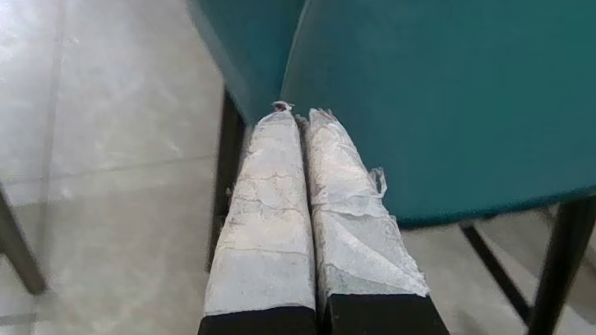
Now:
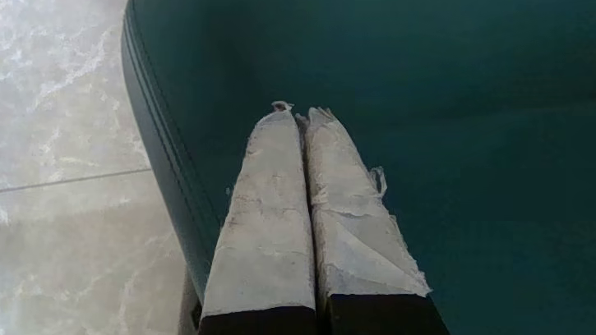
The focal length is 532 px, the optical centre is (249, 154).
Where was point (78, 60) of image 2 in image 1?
[123, 84]
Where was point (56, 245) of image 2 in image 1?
[108, 213]
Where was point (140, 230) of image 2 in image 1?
[174, 202]
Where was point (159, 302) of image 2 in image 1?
[189, 252]
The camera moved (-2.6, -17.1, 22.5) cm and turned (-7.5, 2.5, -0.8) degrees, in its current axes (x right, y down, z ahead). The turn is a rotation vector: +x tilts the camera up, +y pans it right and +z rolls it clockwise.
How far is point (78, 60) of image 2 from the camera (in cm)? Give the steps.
In image 1: (123, 84)
Lens distortion: small
Without the rotation = (123, 84) rotated by (7.5, -2.5, 0.8) degrees = (96, 8)
Shift in y = 8 - 60 = -52 px
Pixels from centre = 8 - 154 = -146 px
Depth = (focal length * move down - pixels from centre * move ahead) / shift = (532 * (-17.1) - (-146) * 22.5) / (-52) = (-9097.2 - (-3285)) / (-52) = -5812.2 / (-52) = 111.8 cm
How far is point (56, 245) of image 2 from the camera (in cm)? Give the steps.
In image 1: (108, 213)
Lens distortion: small
Without the rotation = (108, 213) rotated by (7.5, -2.5, 0.8) degrees = (83, 141)
Shift in y = 141 - 245 = -104 px
Pixels from centre = 141 - 154 = -13 px
Depth = (focal length * move down - pixels from centre * move ahead) / shift = (532 * (-17.1) - (-13) * 22.5) / (-104) = (-9097.2 - (-292.5)) / (-104) = -8804.7 / (-104) = 84.7 cm
